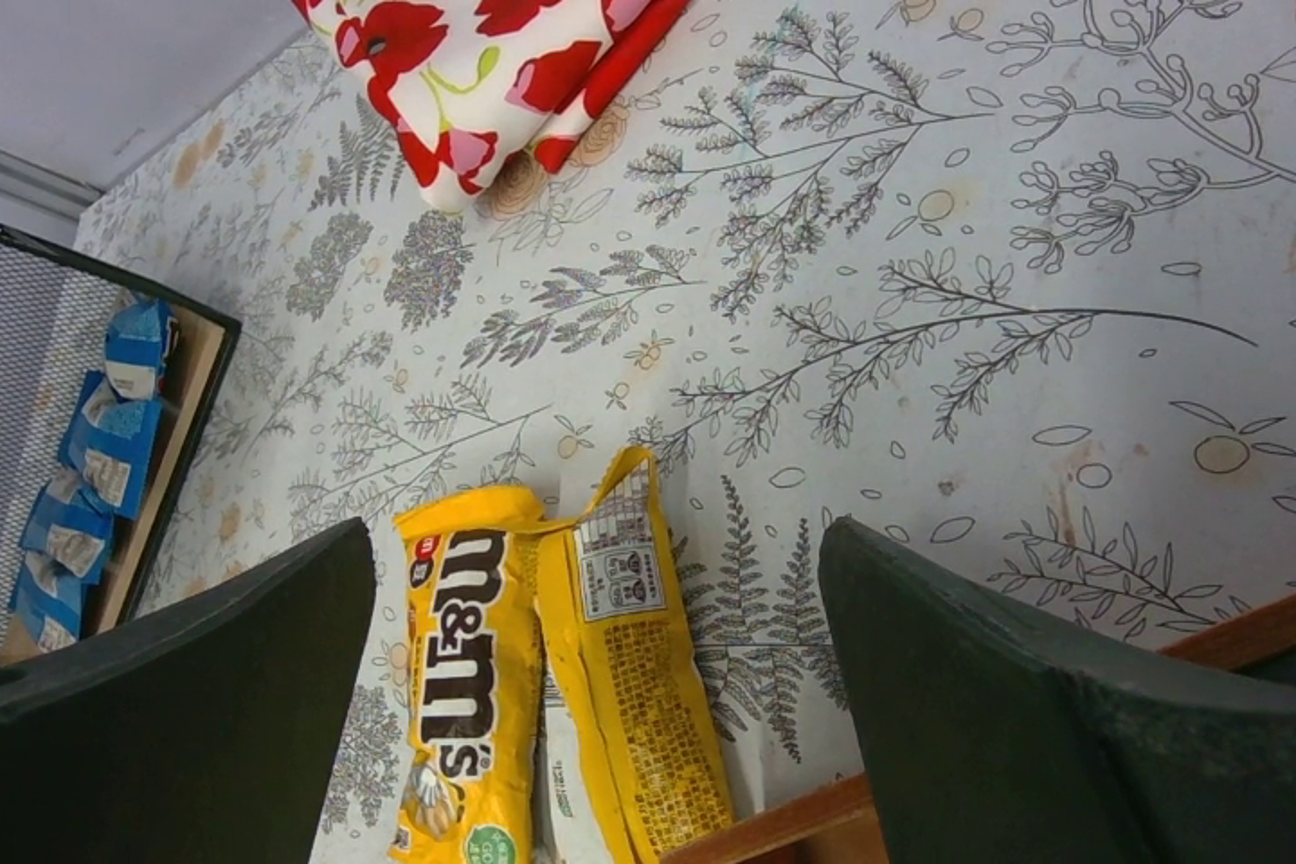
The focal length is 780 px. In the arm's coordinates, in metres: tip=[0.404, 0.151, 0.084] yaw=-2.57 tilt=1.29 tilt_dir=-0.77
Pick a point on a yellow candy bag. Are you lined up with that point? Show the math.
Yellow candy bag: at (472, 625)
Going straight down, the gripper lands at: (784, 583)
Gap right in the picture ≈ -0.096 m
Gap up in the picture ≈ -0.007 m
Picture right, in the arm's axes = (cos(yaw), sin(yaw)) = (cos(-2.57), sin(-2.57)) = (-0.841, -0.541)
Picture up, in the arm's axes = (-sin(yaw), cos(yaw)) = (0.541, -0.841)
Move = gap right * picture right + gap up * picture up = -0.096 * (-0.841, -0.541) + (-0.007) * (0.541, -0.841) = (0.077, 0.058) m
Goal = tip + move = (0.404, 0.151) + (0.077, 0.058) = (0.481, 0.209) m
Length of the move = sqrt(0.077^2 + 0.058^2) = 0.096 m
Lined up (within 0.02 m)? 0.096 >= 0.02, so no
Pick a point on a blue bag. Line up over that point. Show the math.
Blue bag: at (107, 445)
Going straight down, the gripper lands at: (784, 583)
Gap right in the picture ≈ -0.378 m
Gap up in the picture ≈ 0.108 m
Picture right, in the arm's axes = (cos(yaw), sin(yaw)) = (cos(-2.57), sin(-2.57)) = (-0.841, -0.541)
Picture up, in the arm's axes = (-sin(yaw), cos(yaw)) = (0.541, -0.841)
Move = gap right * picture right + gap up * picture up = -0.378 * (-0.841, -0.541) + 0.108 * (0.541, -0.841) = (0.376, 0.114) m
Goal = tip + move = (0.404, 0.151) + (0.376, 0.114) = (0.780, 0.265) m
Length of the move = sqrt(0.376^2 + 0.114^2) = 0.393 m
Lined up already (within 0.02 m)? 0.393 >= 0.02, so no
